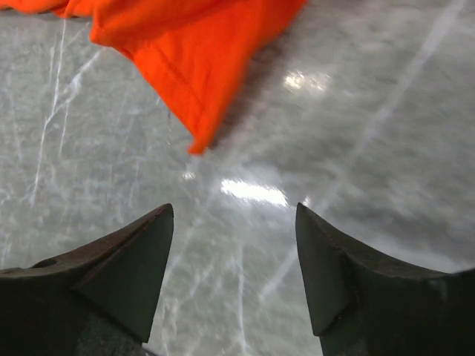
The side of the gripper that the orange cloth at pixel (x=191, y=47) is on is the left.
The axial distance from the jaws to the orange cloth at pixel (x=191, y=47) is 134 mm.
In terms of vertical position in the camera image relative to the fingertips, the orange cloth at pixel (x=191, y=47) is further up.
